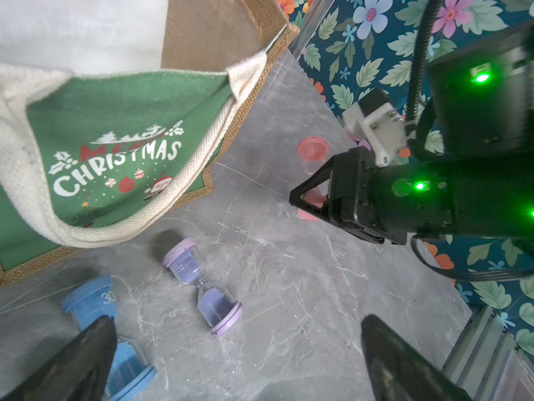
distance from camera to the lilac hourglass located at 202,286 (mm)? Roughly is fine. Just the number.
302
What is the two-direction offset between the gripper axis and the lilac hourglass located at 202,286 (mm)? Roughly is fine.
left 48 and down 150
